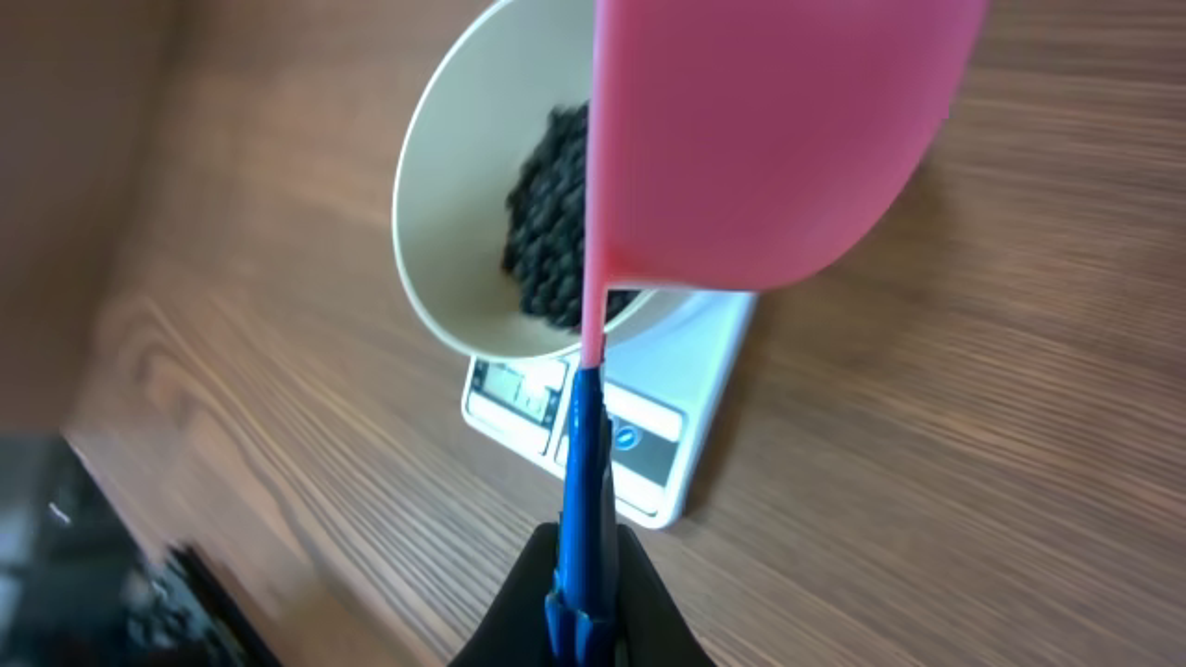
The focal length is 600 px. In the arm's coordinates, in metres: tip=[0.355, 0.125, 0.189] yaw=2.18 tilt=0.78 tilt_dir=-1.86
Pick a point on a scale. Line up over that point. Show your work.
Scale: at (669, 367)
Going straight down, the gripper lands at: (828, 475)
Offset right in the picture ≈ -0.065 m
Offset up in the picture ≈ 0.049 m
Picture right, in the arm's axes = (cos(yaw), sin(yaw)) = (cos(2.18), sin(2.18)) = (-0.572, 0.820)
Picture up, in the arm's axes = (-sin(yaw), cos(yaw)) = (-0.820, -0.572)
Move = offset right · picture right + offset up · picture up = -0.065 · (-0.572, 0.820) + 0.049 · (-0.820, -0.572) = (-0.003, -0.081) m
New position = tip + move = (0.355, 0.125) + (-0.003, -0.081) = (0.352, 0.044) m
Length of the move = √((-0.003)² + (-0.081)²) = 0.081 m
Lined up before the move (within 0.02 m)? 0.081 ≥ 0.02, so no
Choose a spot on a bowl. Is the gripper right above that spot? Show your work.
Bowl: at (516, 65)
Going straight down, the gripper lands at: (828, 475)
Offset right in the picture ≈ -0.119 m
Offset up in the picture ≈ 0.193 m
Picture right, in the arm's axes = (cos(yaw), sin(yaw)) = (cos(2.18), sin(2.18)) = (-0.572, 0.820)
Picture up, in the arm's axes = (-sin(yaw), cos(yaw)) = (-0.820, -0.572)
Move = offset right · picture right + offset up · picture up = -0.119 · (-0.572, 0.820) + 0.193 · (-0.820, -0.572) = (-0.090, -0.208) m
New position = tip + move = (0.355, 0.125) + (-0.090, -0.208) = (0.265, -0.083) m
Length of the move = √((-0.090)² + (-0.208)²) = 0.227 m
Lined up (within 0.02 m)? 0.227 ≥ 0.02, so no
